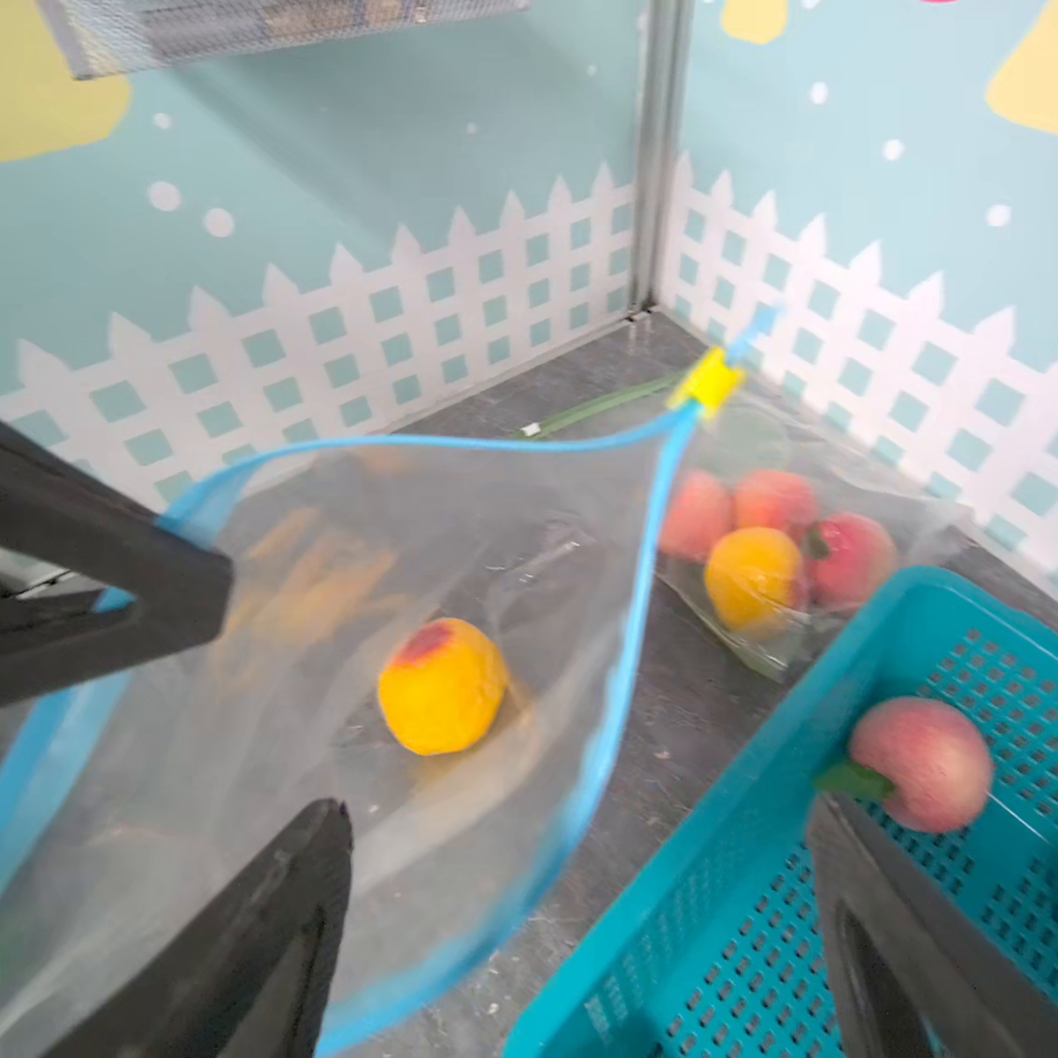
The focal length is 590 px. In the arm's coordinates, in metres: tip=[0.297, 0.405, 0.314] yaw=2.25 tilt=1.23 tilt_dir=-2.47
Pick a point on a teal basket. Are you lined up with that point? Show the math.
Teal basket: pixel (696, 975)
Spot straight below the gripper: (573, 1015)
Offset right in the image: about 0.068 m
Offset up in the image: about 0.027 m
Image right, in the arm's axes = (cos(yaw), sin(yaw)) = (cos(2.25), sin(2.25)) = (-0.628, 0.778)
Image up, in the arm's axes = (-sin(yaw), cos(yaw)) = (-0.778, -0.628)
Move = offset right * image right + offset up * image up = 0.068 * (-0.628, 0.778) + 0.027 * (-0.778, -0.628) = (-0.064, 0.036) m
New position = tip + move = (0.297, 0.405) + (-0.064, 0.036) = (0.233, 0.441) m
Distance to move = sqrt((-0.064)^2 + 0.036^2) = 0.073 m
Lined up (within 0.02 m)? 0.073 >= 0.02, so no
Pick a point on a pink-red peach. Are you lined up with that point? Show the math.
Pink-red peach: pixel (914, 740)
Spot straight below the gripper: (573, 1015)
Offset right in the image: about 0.196 m
Offset up in the image: about 0.122 m
Image right, in the arm's axes = (cos(yaw), sin(yaw)) = (cos(2.25), sin(2.25)) = (-0.628, 0.778)
Image up, in the arm's axes = (-sin(yaw), cos(yaw)) = (-0.778, -0.628)
Move = offset right * image right + offset up * image up = 0.196 * (-0.628, 0.778) + 0.122 * (-0.778, -0.628) = (-0.218, 0.076) m
New position = tip + move = (0.297, 0.405) + (-0.218, 0.076) = (0.079, 0.481) m
Distance to move = sqrt((-0.218)^2 + 0.076^2) = 0.231 m
Lined up (within 0.02 m)? 0.231 >= 0.02, so no
